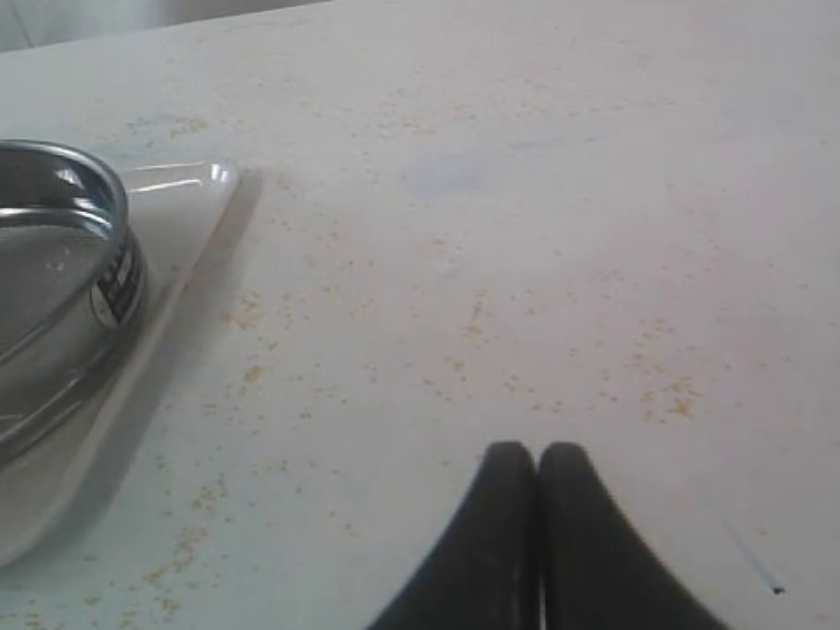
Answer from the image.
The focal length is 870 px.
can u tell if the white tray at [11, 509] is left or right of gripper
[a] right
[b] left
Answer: b
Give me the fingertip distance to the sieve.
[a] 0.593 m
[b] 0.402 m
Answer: b
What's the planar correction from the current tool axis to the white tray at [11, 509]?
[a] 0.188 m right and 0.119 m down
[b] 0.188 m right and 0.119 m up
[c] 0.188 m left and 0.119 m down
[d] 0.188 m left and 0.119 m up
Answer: c
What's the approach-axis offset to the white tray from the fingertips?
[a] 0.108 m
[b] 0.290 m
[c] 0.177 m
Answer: c
